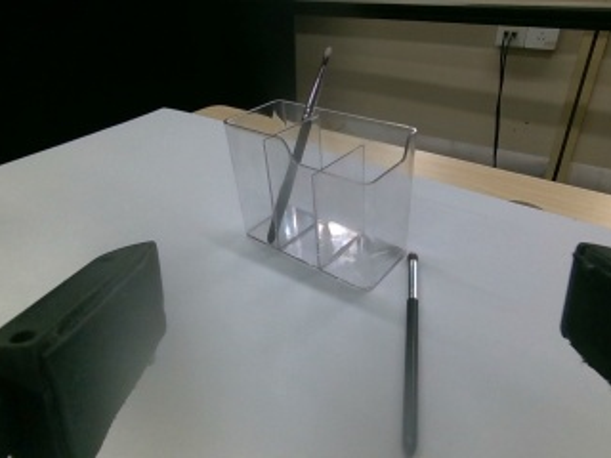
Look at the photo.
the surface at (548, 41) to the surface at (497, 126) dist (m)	0.29
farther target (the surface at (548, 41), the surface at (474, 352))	surface at (548, 41)
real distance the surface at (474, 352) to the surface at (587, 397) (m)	0.06
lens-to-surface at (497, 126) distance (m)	1.38
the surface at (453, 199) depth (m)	0.38
